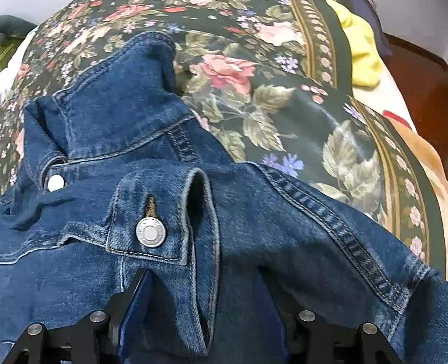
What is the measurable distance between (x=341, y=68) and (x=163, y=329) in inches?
11.81

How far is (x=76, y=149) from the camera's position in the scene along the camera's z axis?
0.526 ft

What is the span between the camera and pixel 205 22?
8.36 inches

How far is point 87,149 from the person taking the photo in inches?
6.17

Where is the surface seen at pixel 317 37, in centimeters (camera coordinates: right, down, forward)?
(11.6, -17.9, 21.7)

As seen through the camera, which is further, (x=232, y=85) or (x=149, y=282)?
(x=232, y=85)

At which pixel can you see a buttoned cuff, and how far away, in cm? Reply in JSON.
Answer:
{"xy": [151, 232], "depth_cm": 10.9}

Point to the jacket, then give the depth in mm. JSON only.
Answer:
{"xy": [124, 149], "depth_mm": 146}

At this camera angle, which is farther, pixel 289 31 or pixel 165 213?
pixel 289 31

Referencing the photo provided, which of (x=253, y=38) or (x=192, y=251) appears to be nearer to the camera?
(x=192, y=251)

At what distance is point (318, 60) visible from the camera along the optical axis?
0.704 ft

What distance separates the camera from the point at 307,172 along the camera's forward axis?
13.2 centimetres

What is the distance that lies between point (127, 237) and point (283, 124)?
0.390 feet

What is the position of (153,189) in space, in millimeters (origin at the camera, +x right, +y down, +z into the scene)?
(-37, 3, 114)

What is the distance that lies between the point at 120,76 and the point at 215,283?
14.9 centimetres

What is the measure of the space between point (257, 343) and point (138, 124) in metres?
0.15

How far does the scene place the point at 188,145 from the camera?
139mm

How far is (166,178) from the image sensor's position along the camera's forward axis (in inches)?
4.51

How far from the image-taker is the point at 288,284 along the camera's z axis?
101 mm
